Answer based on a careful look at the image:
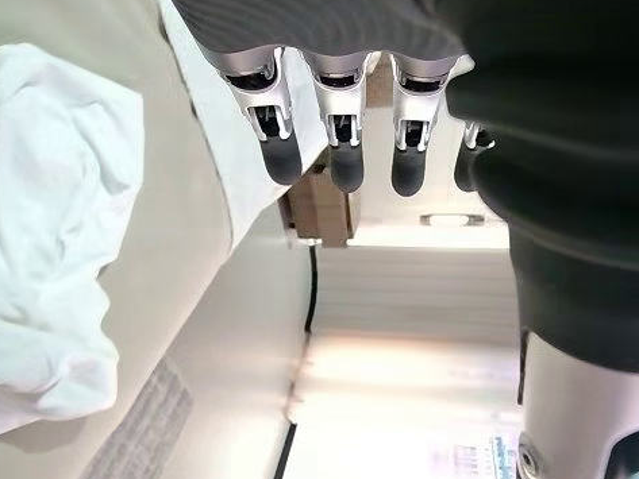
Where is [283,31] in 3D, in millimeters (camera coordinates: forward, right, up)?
(89, -7, 41)

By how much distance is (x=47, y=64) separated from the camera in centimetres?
39.8

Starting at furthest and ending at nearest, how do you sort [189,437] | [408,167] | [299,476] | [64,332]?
[299,476] → [189,437] → [64,332] → [408,167]

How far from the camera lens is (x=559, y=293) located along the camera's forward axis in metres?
0.07

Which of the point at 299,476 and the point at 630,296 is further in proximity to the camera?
the point at 299,476

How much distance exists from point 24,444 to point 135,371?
0.14 metres

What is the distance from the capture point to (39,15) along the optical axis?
0.40 metres

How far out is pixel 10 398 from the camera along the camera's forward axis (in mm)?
324

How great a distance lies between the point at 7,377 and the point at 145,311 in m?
0.23

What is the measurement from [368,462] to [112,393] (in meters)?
1.78

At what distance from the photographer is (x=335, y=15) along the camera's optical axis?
3.08 inches

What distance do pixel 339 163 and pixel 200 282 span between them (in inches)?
20.18

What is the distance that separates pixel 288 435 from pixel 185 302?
167.0 cm

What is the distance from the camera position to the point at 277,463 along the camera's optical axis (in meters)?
1.95

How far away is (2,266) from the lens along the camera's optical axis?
0.37 metres

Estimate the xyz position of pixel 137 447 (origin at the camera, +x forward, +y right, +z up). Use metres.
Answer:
(1.146, -0.477, -0.551)

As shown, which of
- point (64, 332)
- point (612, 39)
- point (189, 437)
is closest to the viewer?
point (612, 39)

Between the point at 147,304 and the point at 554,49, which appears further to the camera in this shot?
the point at 147,304

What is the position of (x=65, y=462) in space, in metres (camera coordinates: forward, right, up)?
(0.440, -0.251, -0.223)

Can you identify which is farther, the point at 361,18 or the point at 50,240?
the point at 50,240

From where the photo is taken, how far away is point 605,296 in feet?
0.20

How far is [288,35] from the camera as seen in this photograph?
89mm

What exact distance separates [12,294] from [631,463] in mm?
378
